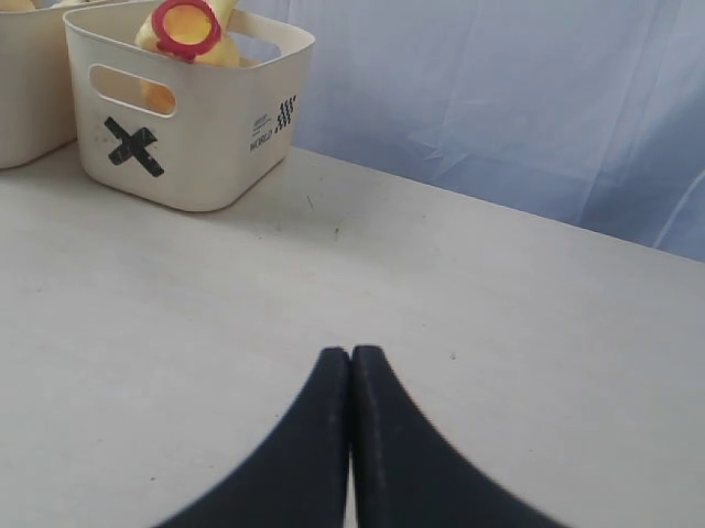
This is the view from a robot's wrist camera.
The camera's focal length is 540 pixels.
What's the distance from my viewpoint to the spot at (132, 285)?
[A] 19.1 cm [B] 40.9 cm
[B]
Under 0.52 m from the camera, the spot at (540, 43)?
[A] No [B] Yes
[A]
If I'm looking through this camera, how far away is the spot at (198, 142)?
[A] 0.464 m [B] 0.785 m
[A]
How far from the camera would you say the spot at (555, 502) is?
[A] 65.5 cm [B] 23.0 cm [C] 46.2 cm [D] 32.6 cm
[D]
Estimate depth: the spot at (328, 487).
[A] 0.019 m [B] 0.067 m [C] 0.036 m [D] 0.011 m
[B]
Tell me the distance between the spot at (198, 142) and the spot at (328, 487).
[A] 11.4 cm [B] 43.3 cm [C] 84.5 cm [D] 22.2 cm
[B]
